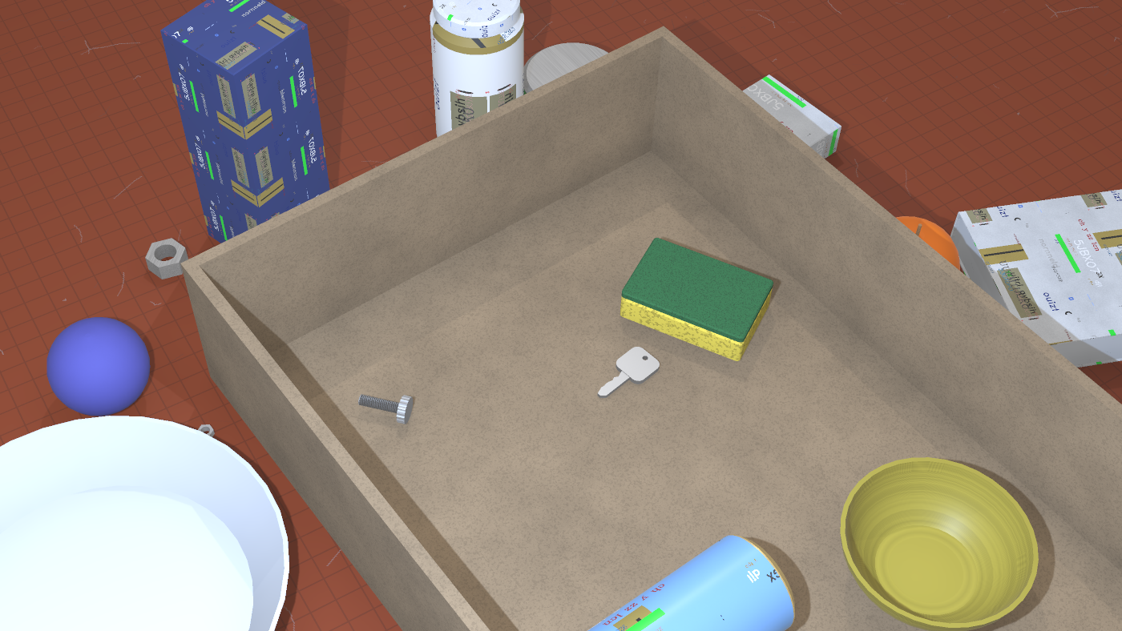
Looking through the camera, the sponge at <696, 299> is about 106 centimeters away.
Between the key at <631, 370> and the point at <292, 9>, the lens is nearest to the key at <631, 370>.
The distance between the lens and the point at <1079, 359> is 106 centimeters.
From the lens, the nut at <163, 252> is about 111 centimeters away.
